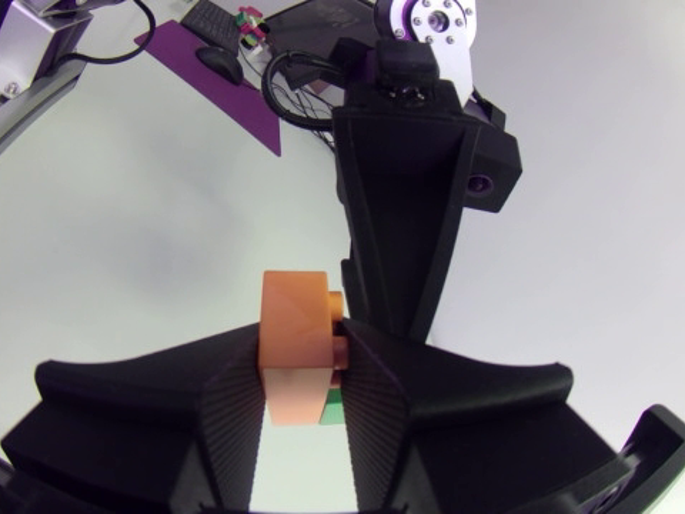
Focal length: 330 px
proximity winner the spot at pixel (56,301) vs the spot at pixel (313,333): the spot at pixel (313,333)
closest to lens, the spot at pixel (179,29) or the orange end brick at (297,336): the orange end brick at (297,336)
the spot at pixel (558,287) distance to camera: 64.8 centimeters
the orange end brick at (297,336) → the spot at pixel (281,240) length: 34.2 centimeters
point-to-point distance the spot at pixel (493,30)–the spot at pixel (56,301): 139.1 centimeters
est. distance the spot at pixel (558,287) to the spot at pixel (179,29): 102.5 centimeters
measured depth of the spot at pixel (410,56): 9.1 centimeters
